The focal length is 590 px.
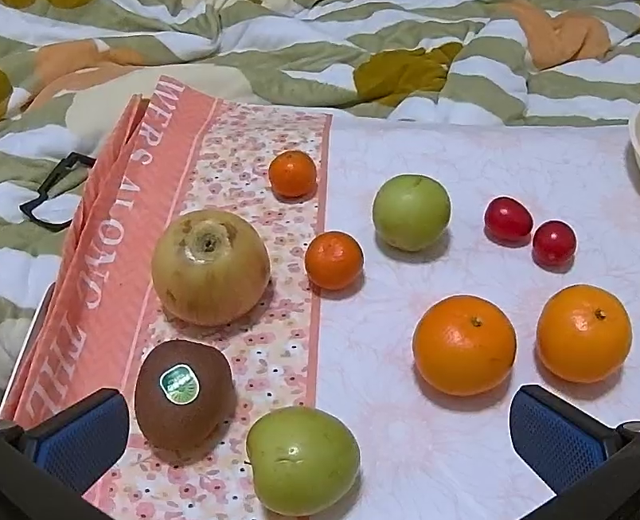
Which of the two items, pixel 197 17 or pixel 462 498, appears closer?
pixel 462 498

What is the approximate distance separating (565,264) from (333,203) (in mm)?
176

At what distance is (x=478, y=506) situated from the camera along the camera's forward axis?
282 mm

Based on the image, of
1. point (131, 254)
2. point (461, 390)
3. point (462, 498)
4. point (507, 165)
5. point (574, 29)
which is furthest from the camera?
point (574, 29)

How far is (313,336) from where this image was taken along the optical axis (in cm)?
36.3

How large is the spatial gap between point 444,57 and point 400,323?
0.70 metres

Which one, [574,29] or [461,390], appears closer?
[461,390]

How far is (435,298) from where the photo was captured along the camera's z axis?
1.244ft

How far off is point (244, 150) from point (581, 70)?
0.73 meters

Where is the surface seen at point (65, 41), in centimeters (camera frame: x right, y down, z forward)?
(-46.6, -39.9, 96.7)

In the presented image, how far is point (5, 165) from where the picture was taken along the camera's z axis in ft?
2.59

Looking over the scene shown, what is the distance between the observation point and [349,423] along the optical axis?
1.052 ft

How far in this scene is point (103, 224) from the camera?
425 mm

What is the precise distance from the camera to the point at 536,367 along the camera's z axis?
338 mm

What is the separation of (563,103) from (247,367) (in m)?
0.76

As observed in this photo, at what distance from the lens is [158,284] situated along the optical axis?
34.8 cm

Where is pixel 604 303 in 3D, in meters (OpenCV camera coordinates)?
(0.162, 0.025, 0.311)

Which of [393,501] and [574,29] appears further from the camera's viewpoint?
[574,29]

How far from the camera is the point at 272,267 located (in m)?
0.40

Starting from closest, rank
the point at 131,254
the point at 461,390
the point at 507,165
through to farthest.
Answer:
the point at 461,390, the point at 131,254, the point at 507,165

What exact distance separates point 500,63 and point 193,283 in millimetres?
710

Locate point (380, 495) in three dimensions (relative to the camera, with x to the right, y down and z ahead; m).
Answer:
(0.031, 0.122, 0.290)

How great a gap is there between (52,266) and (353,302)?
0.45m
